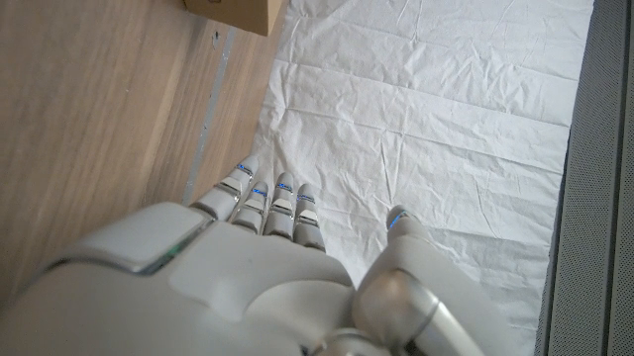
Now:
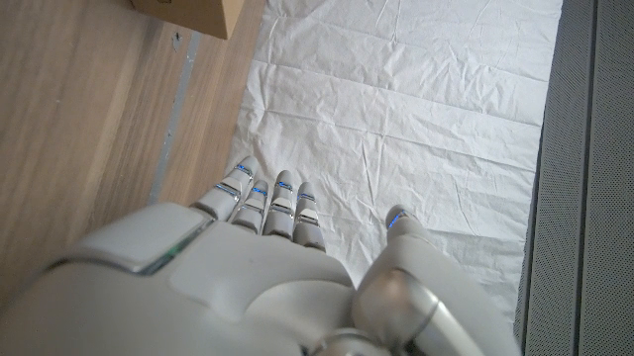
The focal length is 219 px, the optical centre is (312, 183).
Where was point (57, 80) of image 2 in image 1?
[128, 72]
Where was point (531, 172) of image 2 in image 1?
[558, 174]
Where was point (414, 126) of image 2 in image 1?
[434, 125]
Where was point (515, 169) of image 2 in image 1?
[541, 171]
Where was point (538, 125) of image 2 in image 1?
[566, 125]
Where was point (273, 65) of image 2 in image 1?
[295, 64]
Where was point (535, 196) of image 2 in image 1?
[561, 199]
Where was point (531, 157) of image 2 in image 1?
[558, 159]
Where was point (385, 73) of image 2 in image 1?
[406, 72]
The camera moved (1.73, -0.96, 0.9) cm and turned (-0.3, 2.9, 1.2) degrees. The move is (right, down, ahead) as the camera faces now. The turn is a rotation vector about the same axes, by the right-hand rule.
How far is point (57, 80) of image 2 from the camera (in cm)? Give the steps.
In image 1: (128, 72)
Lens distortion: small, but non-square pixels can throw off triangulation
Depth by eye ≈ 11.8 cm
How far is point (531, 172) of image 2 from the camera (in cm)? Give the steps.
In image 1: (558, 174)
Lens distortion: small
Corrected for the turn = (558, 174) rotated by (0.3, -2.9, -1.2) degrees = (534, 169)
Shift in x = 534 - 531 = 3 px, too small to triangulate
Depth by eye ≈ 62.7 cm
